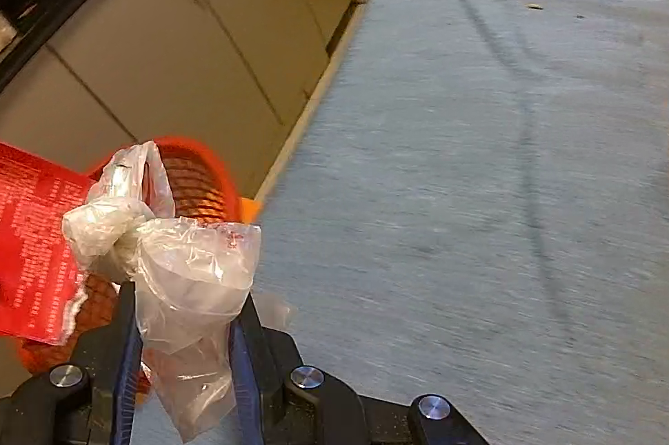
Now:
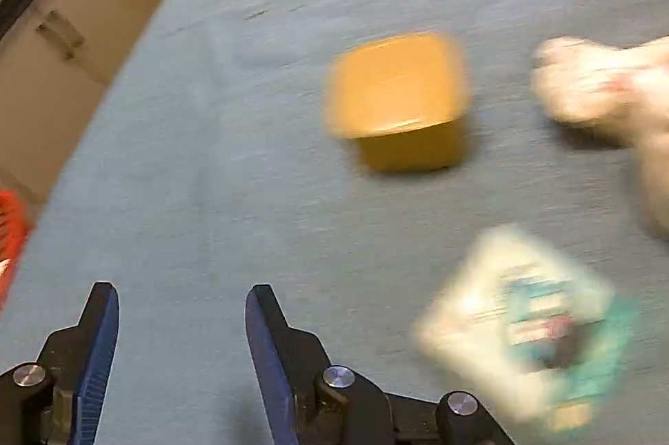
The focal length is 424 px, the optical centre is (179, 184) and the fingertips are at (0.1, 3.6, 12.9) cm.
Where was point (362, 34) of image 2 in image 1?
[650, 72]
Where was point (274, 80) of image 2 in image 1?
[579, 93]
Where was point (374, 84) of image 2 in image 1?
out of view
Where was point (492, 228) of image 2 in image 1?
out of view
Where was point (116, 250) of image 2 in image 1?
[407, 248]
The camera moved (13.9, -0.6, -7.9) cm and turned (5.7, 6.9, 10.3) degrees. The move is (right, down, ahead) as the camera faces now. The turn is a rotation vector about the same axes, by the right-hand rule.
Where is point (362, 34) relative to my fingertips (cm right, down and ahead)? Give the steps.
Match in image 1: (650, 72)
Lens distortion: too large to triangulate
Depth by eye ≈ 24.8 cm
Right of the camera ≈ 12.1 cm
Down from the camera ≈ -9.9 cm
Offset = (right, down, depth) − fingertips = (12.1, -9.9, 24.8) − (0.1, 3.6, 12.9) = (12.0, -13.5, 11.9) cm
Between the fingers? no
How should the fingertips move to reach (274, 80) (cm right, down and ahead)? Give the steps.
Match in image 1: (579, 93)
Lens distortion: too large to triangulate
Depth by eye ≈ 27.1 cm
Right of the camera ≈ 6.4 cm
Down from the camera ≈ -6.9 cm
Offset = (right, down, depth) − fingertips = (6.4, -6.9, 27.1) − (0.1, 3.6, 12.9) = (6.3, -10.5, 14.2) cm
Between the fingers? no
